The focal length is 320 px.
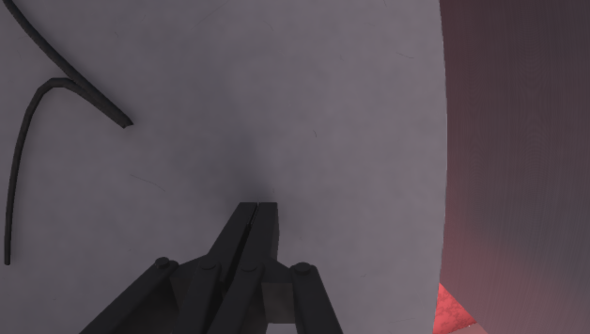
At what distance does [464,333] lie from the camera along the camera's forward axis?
3.701 ft

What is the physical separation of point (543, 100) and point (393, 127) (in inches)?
14.79

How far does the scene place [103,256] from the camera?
13.9 centimetres

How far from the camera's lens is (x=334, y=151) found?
0.459ft

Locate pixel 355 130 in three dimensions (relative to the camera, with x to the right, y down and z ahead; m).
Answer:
(0.027, -0.016, 0.139)

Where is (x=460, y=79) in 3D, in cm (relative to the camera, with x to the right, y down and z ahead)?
(32.4, -17.4, 55.0)

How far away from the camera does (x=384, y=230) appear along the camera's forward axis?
0.151 meters

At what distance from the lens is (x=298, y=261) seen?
15.0 centimetres

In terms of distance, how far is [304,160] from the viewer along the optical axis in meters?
0.139

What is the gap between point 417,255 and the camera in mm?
157

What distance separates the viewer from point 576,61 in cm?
27.2

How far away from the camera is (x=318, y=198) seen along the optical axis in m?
0.144

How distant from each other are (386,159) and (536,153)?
1.279 feet

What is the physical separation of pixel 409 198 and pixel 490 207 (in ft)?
1.532

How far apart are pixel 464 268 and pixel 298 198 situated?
2.037 feet

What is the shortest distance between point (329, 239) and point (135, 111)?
0.351 feet

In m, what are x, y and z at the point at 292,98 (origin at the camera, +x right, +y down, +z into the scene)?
(-0.001, -0.029, 0.133)
